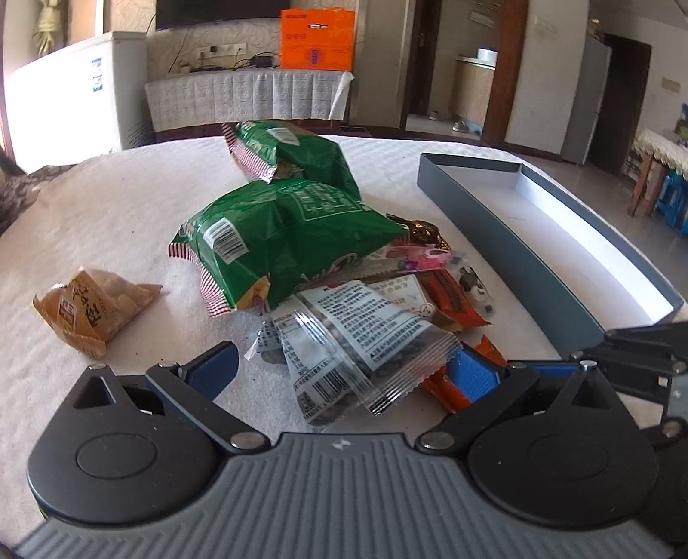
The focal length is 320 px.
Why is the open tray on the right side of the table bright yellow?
It isn't yellow; the tray has dark grey sides and a white interior.

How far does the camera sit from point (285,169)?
229 millimetres

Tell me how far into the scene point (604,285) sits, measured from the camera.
258 millimetres

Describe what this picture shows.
A robot gripper is reaching over a pile of assorted snack packets on a white-covered table, with an open tray to the right and a living room behind.

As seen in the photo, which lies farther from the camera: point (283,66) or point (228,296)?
point (283,66)

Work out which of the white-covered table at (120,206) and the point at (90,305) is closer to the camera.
the point at (90,305)

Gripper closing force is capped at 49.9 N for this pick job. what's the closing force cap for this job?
49.9 N

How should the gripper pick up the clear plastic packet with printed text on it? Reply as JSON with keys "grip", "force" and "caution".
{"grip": "pinch across the body of the packet", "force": "light", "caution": "avoid crushing the contents or dragging nearby packets"}

